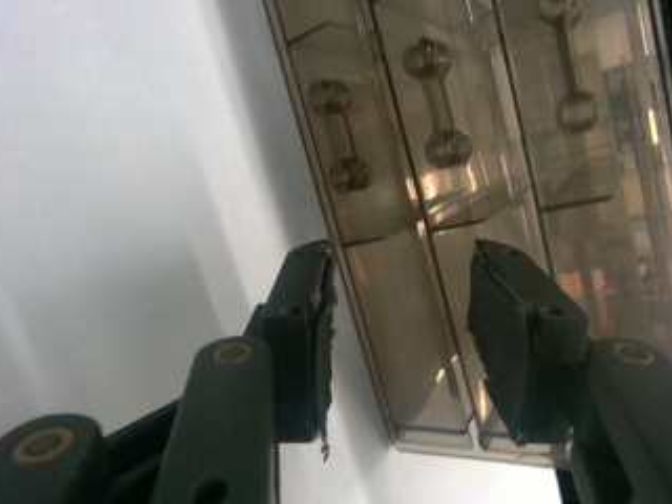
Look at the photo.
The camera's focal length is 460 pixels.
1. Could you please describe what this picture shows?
A dark robotic gripper is in front of a see-through, smoky-brown plastic unit with several sections, against a plain pale surface.
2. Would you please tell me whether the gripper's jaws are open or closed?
They are open.
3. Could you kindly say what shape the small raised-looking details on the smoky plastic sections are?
They are shaped like dumbbells, with a round knob at each end of a thin bar.
4. From where the camera stands, is point (17,150) or the drawer handle at (437,101) closer?
Point (17,150).
5. how far away is point (553,137) from the camera in this shot
115 mm.
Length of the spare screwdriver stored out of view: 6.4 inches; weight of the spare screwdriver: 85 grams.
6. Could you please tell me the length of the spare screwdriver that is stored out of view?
6.4 inches
